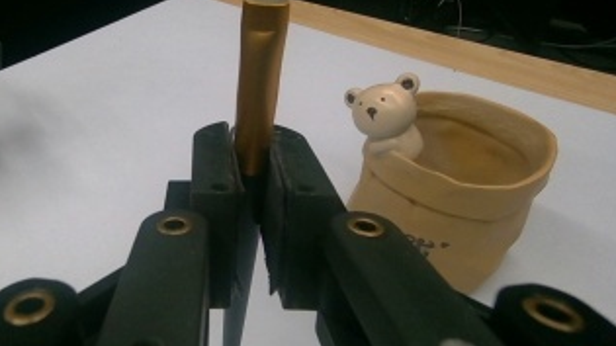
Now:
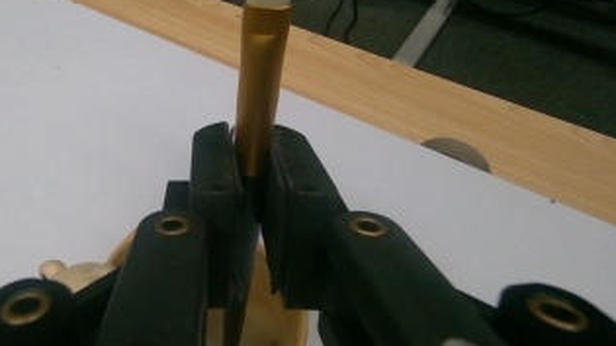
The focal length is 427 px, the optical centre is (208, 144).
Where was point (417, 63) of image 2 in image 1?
hidden
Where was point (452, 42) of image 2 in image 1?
out of view
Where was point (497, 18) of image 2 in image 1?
out of view
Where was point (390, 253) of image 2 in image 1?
on the gripper
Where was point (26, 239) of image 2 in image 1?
hidden
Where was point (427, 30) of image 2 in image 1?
hidden
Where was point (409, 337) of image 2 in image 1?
on the gripper
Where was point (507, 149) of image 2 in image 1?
out of view
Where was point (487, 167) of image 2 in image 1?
out of view
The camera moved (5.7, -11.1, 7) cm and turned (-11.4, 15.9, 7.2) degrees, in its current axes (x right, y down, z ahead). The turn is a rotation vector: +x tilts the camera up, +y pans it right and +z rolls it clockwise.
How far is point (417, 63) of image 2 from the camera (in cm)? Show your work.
Match in image 1: hidden, so can't triangulate
Depth: about 133.9 cm
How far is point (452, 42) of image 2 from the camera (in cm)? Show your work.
Match in image 1: out of view, so can't triangulate
Depth: about 140.5 cm
